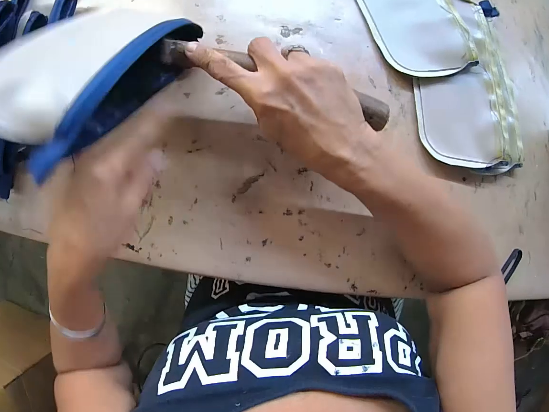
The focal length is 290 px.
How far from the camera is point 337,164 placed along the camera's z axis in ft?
0.64

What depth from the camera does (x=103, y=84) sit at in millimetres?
141

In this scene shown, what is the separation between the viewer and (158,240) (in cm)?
27.4

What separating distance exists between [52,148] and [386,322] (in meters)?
0.29

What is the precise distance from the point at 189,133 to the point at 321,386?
0.806ft

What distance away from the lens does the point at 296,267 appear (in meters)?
0.28

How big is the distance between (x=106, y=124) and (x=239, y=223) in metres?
0.15

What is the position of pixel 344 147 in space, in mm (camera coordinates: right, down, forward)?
(48, -39, 190)

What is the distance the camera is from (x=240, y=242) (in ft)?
0.91

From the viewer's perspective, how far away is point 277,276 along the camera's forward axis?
0.28m

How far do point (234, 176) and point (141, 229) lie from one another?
0.11 m

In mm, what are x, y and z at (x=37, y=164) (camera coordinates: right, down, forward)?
(-133, -26, 126)

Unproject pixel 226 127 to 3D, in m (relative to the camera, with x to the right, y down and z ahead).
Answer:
(-0.044, -0.075, 0.270)

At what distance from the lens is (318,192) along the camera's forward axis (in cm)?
27.7

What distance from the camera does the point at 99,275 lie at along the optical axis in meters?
0.18

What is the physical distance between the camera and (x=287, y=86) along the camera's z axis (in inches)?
6.88
